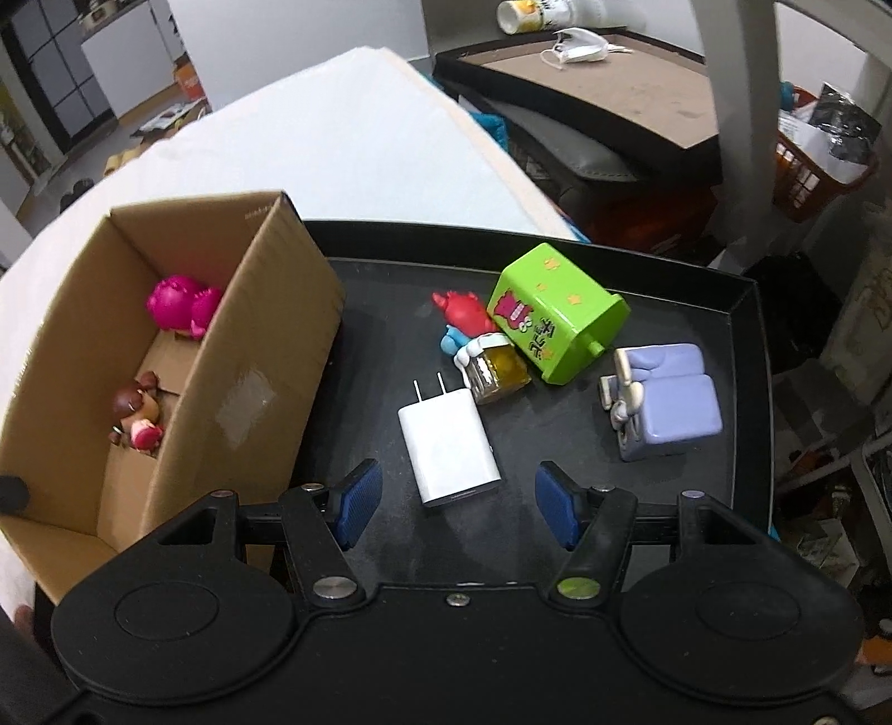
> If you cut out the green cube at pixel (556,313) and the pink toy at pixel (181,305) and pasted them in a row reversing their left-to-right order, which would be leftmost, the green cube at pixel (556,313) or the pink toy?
the green cube
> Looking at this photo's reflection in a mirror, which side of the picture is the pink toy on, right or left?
right
